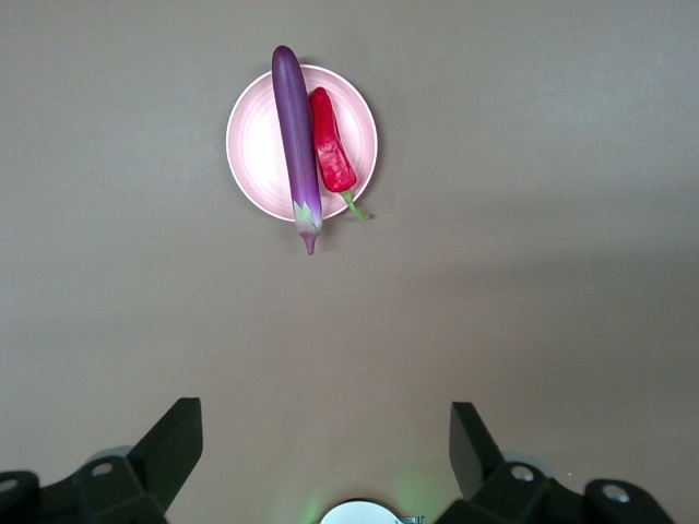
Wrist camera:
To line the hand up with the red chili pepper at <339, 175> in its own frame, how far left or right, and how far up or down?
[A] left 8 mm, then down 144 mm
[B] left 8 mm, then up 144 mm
[B]
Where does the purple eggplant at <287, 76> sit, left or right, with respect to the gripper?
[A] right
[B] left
[B]
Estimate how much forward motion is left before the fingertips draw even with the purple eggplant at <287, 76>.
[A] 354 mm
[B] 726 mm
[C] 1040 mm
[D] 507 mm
[A]
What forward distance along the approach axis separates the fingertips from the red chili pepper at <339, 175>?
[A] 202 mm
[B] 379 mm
[B]
